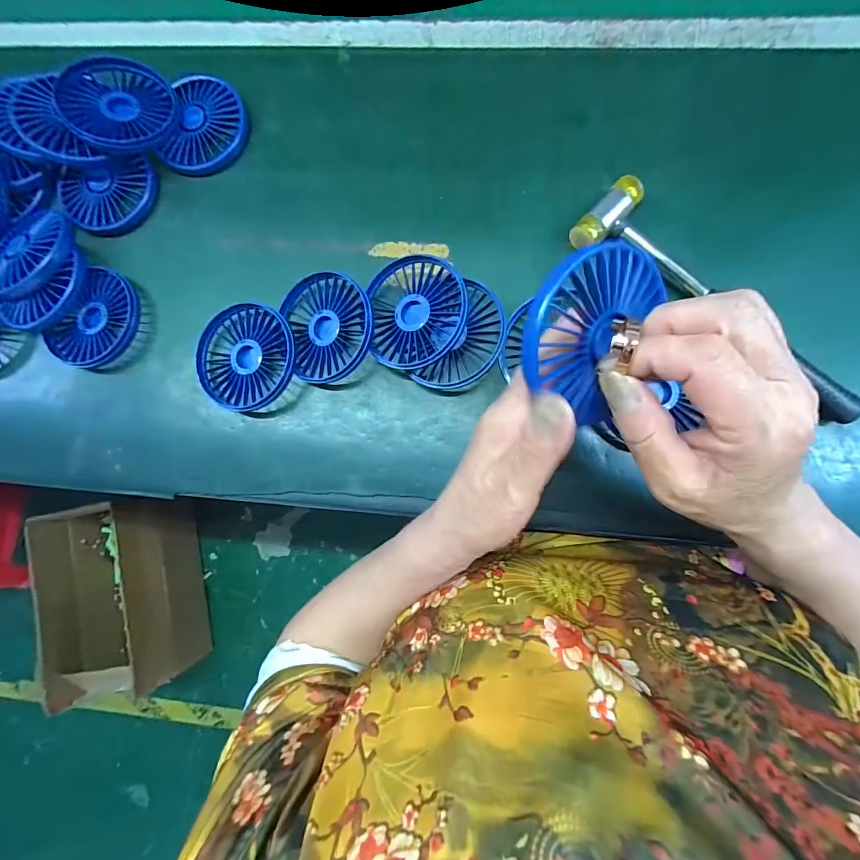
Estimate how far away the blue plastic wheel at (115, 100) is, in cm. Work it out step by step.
Endpoints: (55, 105), (176, 105)
True size ~ 10.4 cm
Apparent size = 176 - 55 = 121 px
Focal length ~ 400 px
Distance = focal length * true size / apparent size = 400 * 10.4 / 121 = 34.4 cm
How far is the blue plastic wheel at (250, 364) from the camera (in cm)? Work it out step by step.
Endpoints: (244, 303), (244, 412)
True size ~ 9.1 cm
Apparent size = 412 - 303 = 109 px
Distance = focal length * true size / apparent size = 400 * 9.1 / 109 = 33.4 cm
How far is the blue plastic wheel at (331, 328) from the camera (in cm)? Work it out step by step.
Endpoints: (325, 272), (325, 384)
True size ~ 9.1 cm
Apparent size = 384 - 272 = 112 px
Distance = focal length * true size / apparent size = 400 * 9.1 / 112 = 32.5 cm
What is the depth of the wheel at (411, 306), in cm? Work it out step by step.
Endpoints: (415, 255), (415, 370)
True size ~ 9.1 cm
Apparent size = 370 - 255 = 115 px
Distance = focal length * true size / apparent size = 400 * 9.1 / 115 = 31.7 cm
